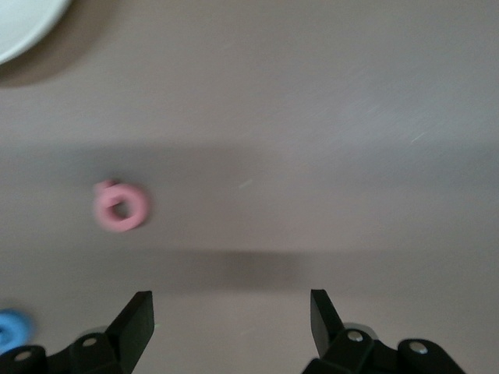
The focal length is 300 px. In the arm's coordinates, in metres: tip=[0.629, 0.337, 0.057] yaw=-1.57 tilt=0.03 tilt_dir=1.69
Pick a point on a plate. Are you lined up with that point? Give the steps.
Plate: at (26, 19)
Spot straight below the gripper: (238, 260)
Gap right in the picture ≈ -0.135 m
Gap up in the picture ≈ 0.166 m
Picture right, in the arm's axes = (cos(yaw), sin(yaw)) = (cos(-1.57), sin(-1.57)) = (0.001, -1.000)
Picture up, in the arm's axes = (-sin(yaw), cos(yaw)) = (1.000, 0.001)
Move = gap right * picture right + gap up * picture up = -0.135 * (0.001, -1.000) + 0.166 * (1.000, 0.001) = (0.166, 0.135) m
New position = tip + move = (0.629, 0.337) + (0.166, 0.135) = (0.795, 0.472) m
Length of the move = sqrt(0.166^2 + 0.135^2) = 0.214 m
Lined up (within 0.02 m)? 0.214 >= 0.02, so no
